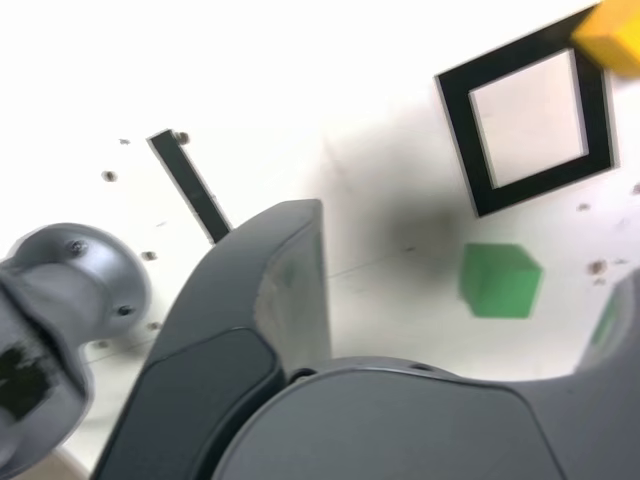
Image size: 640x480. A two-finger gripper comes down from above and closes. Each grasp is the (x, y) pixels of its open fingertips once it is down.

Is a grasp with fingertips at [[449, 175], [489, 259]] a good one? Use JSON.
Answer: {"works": false, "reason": "finger_hits_object"}

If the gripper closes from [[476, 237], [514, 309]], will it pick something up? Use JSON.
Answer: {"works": true}

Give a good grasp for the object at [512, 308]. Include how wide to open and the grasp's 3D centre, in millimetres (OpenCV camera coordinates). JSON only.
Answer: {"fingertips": [[450, 303], [541, 246]], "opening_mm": 77, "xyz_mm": [134, 26, 292]}

